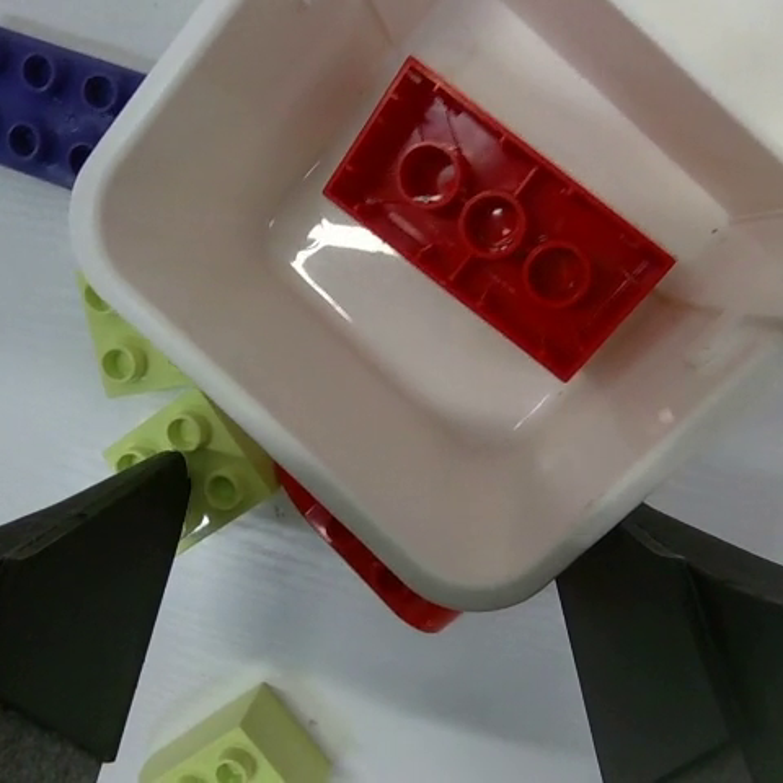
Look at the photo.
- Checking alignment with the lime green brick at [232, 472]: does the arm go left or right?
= left
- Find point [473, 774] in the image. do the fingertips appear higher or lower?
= higher
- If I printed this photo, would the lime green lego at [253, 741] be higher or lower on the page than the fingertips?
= lower
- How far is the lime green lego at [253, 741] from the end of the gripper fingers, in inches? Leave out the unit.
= 3.1
